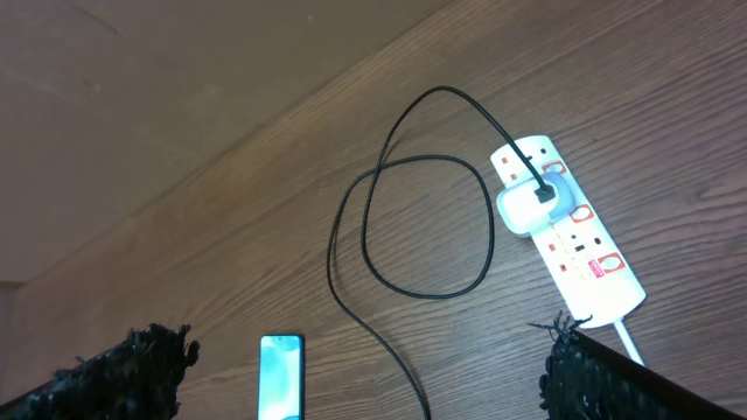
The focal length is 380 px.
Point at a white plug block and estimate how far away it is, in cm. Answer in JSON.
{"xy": [592, 274], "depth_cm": 36.0}
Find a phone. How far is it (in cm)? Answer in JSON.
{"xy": [281, 348], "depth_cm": 53.1}
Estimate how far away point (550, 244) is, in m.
0.385
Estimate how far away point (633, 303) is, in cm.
34.5
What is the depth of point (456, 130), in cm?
49.5
